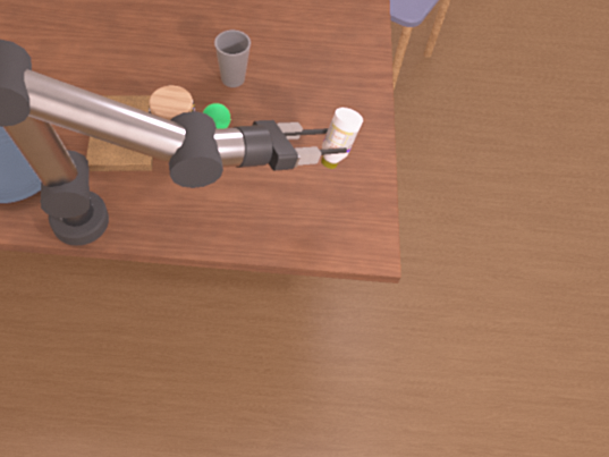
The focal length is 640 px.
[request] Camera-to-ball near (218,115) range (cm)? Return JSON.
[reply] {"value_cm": 122}
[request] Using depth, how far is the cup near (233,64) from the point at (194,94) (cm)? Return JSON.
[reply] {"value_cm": 11}
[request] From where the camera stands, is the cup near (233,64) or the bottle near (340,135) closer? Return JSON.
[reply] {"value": "bottle"}
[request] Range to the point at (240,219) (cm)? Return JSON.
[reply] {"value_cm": 117}
